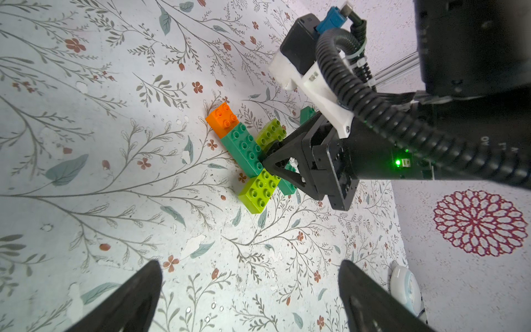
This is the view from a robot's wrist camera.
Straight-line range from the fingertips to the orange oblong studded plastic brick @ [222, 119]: 19 centimetres.
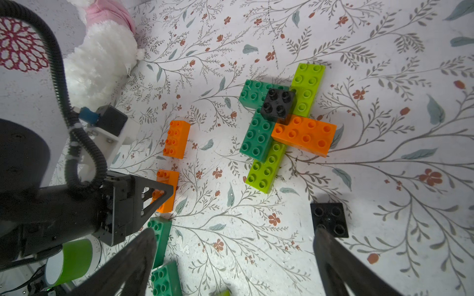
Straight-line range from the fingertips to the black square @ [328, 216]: 13 centimetres.
